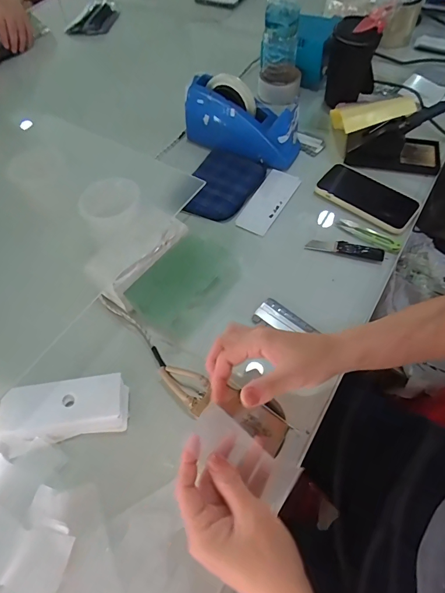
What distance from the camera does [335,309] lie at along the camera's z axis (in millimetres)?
542

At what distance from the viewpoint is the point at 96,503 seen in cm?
38.2

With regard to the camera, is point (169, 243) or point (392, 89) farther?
point (392, 89)

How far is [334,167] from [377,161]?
0.082 meters

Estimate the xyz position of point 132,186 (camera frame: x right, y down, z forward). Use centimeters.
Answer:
(-13.2, -16.2, 52.4)

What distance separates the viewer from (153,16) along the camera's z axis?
39.81 inches

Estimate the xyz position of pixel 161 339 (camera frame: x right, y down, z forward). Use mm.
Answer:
(-83, 59, 490)

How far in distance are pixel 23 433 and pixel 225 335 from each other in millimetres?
273

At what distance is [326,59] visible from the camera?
0.698 metres

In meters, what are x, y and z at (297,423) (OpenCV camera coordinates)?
(0.091, 0.153, 0.432)

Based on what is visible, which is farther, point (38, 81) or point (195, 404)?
point (38, 81)

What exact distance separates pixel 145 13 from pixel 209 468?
118.8 centimetres

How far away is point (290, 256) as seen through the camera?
56.7 centimetres

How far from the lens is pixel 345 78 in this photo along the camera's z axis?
0.717 metres

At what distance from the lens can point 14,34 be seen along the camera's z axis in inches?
34.68

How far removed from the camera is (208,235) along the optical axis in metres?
0.570

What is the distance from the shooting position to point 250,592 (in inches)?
10.03

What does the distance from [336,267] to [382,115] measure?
0.317 meters

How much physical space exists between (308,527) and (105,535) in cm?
35.6

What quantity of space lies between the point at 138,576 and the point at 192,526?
5.45 inches

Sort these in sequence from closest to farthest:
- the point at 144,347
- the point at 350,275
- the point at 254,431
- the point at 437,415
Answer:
the point at 254,431 → the point at 144,347 → the point at 350,275 → the point at 437,415

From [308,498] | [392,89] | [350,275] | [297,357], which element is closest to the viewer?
[297,357]

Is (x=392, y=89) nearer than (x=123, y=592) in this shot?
No
